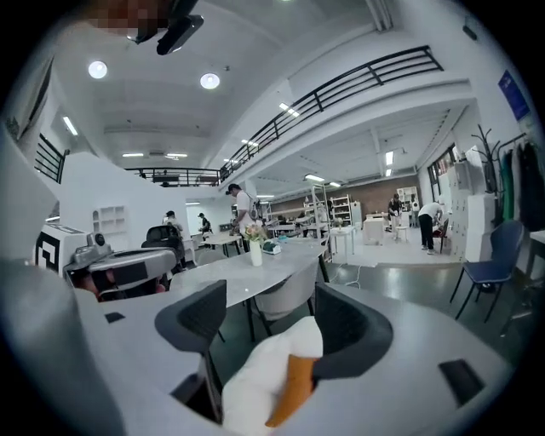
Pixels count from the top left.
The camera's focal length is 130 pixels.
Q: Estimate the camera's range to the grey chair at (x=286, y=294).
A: approx. 0.61 m
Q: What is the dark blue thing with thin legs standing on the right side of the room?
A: A chair
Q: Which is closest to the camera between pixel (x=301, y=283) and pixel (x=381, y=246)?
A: pixel (x=301, y=283)
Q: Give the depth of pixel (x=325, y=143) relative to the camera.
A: approx. 2.17 m
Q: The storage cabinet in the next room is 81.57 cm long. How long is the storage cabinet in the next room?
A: 81.57 cm
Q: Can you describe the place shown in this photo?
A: It's a bright, high-ceilinged indoor workspace with white walls and an upper level behind black railings. Tables and chairs fill the near part of the room, and several people are standing or working further back. Clothes hang on the right-hand side near a blue chair.
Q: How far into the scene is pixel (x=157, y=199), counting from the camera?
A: approx. 2.82 m
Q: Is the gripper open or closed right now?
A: The gripper is open.
